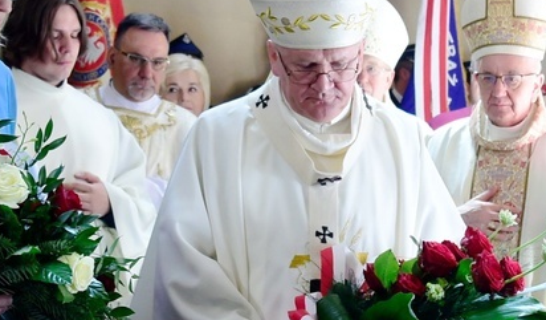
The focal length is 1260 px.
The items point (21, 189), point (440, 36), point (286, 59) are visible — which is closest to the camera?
point (21, 189)

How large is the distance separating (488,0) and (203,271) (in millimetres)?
2752

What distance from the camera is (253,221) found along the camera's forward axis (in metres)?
3.39

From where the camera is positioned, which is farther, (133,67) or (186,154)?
(133,67)

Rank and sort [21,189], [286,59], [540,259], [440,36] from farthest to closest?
[440,36] > [540,259] > [286,59] > [21,189]

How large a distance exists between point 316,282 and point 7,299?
866 millimetres

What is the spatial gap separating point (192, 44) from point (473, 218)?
3164 millimetres

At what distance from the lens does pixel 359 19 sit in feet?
11.4

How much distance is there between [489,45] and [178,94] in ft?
7.14

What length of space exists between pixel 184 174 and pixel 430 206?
0.69 metres

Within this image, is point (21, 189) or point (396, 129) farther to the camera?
point (396, 129)

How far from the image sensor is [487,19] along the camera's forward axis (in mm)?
5461

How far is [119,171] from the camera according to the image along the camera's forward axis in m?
4.94

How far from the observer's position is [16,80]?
4721 millimetres

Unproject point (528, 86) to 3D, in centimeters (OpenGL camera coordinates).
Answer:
(104, 30, -521)

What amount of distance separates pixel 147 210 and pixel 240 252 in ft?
4.55

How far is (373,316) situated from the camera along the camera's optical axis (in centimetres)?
278

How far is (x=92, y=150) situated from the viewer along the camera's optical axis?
4801 mm

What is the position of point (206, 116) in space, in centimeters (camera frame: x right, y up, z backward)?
(-19, 12, -357)

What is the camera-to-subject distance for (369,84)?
241 inches

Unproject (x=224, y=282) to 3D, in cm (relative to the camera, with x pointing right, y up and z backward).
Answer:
(-12, -32, -327)

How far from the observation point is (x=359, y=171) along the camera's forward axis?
11.4 ft

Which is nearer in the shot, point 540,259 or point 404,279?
point 404,279
